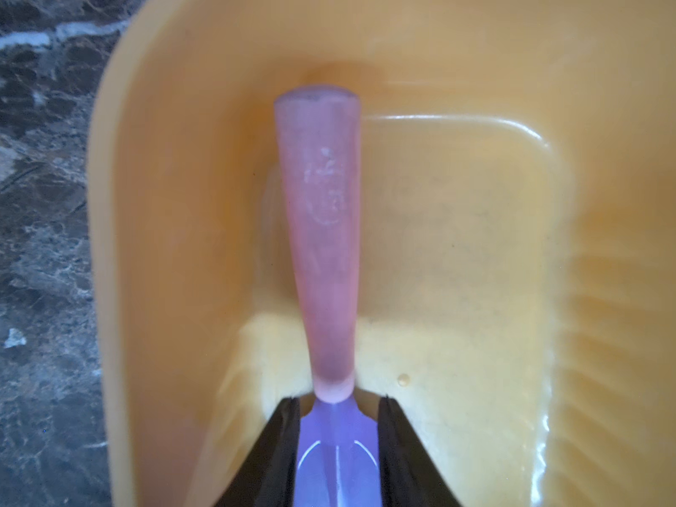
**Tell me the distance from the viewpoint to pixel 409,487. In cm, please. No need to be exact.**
7

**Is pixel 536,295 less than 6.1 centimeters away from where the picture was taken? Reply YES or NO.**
NO

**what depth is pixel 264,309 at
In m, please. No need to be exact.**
0.12

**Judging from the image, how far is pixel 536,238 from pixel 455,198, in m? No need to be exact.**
0.04

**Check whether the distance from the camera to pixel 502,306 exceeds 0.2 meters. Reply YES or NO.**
NO

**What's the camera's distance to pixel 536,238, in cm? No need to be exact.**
12

